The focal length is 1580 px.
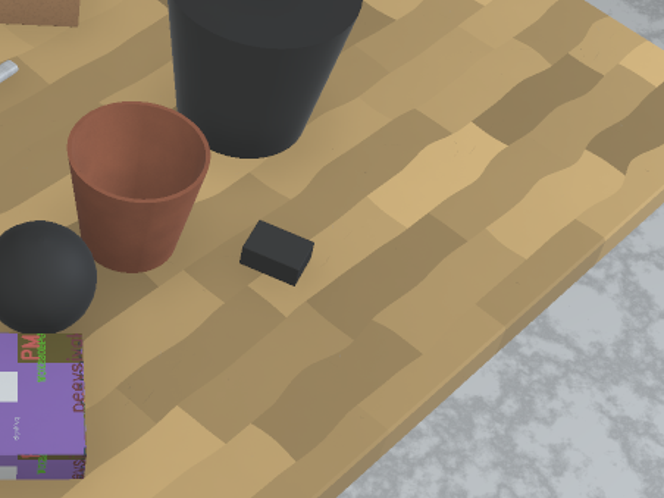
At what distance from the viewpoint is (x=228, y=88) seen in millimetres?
1066

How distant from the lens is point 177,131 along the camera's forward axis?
1034mm

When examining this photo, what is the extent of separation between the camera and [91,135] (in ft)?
3.358

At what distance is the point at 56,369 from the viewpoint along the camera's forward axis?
943 mm

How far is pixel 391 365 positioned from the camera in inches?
40.41

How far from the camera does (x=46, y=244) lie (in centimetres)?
94.9

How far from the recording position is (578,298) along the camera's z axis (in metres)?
2.192

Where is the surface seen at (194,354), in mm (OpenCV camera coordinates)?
(-87, 67, 1003)

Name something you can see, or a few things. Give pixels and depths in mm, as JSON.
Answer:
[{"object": "cup", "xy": [140, 169], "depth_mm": 1060}]

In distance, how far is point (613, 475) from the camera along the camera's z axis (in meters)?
2.000
